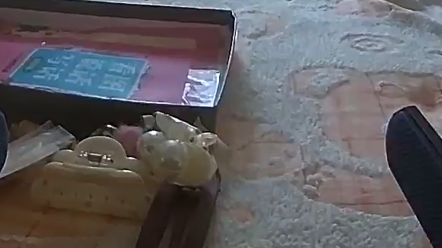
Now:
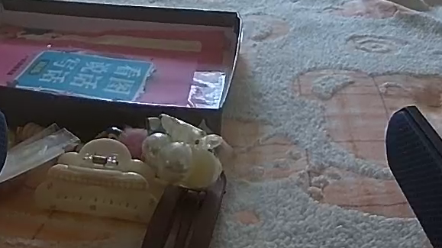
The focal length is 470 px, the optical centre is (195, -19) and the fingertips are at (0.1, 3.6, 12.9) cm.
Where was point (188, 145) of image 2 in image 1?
[183, 143]
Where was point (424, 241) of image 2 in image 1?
[420, 240]
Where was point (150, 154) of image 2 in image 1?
[144, 152]
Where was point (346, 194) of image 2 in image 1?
[341, 192]
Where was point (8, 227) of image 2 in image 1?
[3, 223]
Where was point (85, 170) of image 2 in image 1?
[80, 168]
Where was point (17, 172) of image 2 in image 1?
[14, 169]
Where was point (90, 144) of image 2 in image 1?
[85, 142]
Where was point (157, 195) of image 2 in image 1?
[152, 193]
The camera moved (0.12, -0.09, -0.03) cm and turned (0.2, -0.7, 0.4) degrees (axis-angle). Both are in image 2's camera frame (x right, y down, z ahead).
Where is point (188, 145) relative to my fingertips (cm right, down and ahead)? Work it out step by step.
Same point in image 1: (183, 143)
Lens distortion: small
Corrected for the turn = (183, 143) rotated by (-0.2, 0.7, -0.4) degrees = (190, 145)
Shift in x = 190 - 188 = 2 px, too small to triangulate
Depth ~ 25.2 cm
Right of the camera ~ -0.4 cm
Down from the camera ~ 9.2 cm
Offset = (right, down, depth) - fingertips = (-0.4, 9.2, 25.2) - (0.1, 3.6, 12.9) = (-0.5, 5.6, 12.3) cm
Between the fingers? no
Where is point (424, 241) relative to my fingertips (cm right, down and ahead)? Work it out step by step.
Same point in image 1: (420, 240)
Lens distortion: too large to triangulate
Depth ~ 21.1 cm
Right of the camera ~ 12.8 cm
Down from the camera ~ 14.6 cm
Offset = (right, down, depth) - fingertips = (12.8, 14.6, 21.1) - (0.1, 3.6, 12.9) = (12.7, 11.0, 8.2) cm
Between the fingers? no
